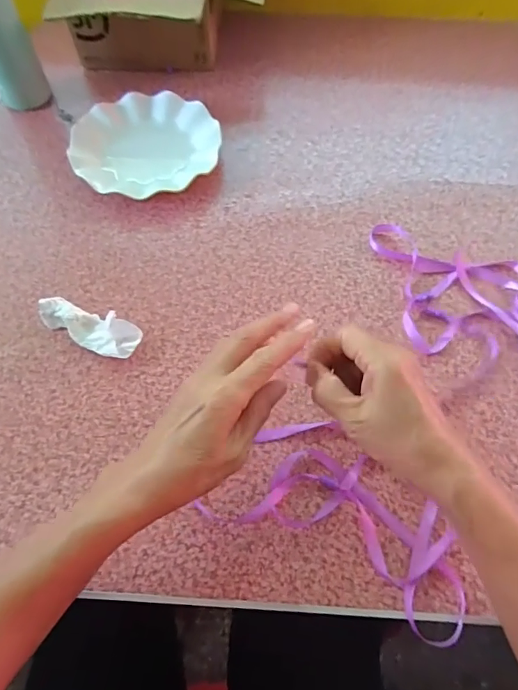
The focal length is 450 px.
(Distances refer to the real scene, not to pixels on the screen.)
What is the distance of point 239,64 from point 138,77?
14.8cm

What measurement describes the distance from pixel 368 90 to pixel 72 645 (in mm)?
776

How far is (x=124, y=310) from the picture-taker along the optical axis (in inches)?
18.21

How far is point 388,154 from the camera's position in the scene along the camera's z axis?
1.885ft

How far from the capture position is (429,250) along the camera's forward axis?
1.647 feet

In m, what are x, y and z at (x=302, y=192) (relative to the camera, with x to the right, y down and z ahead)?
(0.053, -0.185, 0.542)

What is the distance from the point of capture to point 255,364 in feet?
1.004

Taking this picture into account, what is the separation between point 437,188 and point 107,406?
0.455m

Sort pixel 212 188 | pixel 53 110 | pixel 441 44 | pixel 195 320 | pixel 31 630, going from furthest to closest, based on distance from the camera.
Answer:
pixel 441 44 → pixel 53 110 → pixel 212 188 → pixel 195 320 → pixel 31 630

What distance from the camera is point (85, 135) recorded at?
1.833ft

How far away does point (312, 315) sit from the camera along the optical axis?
1.528 feet

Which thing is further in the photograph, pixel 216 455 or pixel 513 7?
pixel 513 7

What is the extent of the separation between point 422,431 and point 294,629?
27.8 cm

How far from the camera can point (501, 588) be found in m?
0.298

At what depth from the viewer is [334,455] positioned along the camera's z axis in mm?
398

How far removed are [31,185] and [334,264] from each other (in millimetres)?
377

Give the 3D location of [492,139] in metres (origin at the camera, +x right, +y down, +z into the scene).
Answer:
(0.305, -0.269, 0.585)

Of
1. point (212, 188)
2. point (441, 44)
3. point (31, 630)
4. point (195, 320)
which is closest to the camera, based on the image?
point (31, 630)

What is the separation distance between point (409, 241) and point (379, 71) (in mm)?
314

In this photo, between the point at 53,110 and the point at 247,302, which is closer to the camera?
the point at 247,302

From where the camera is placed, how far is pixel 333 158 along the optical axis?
56.8cm

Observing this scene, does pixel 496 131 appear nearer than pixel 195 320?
No

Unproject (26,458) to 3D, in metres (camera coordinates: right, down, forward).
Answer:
(-0.206, 0.100, 0.397)
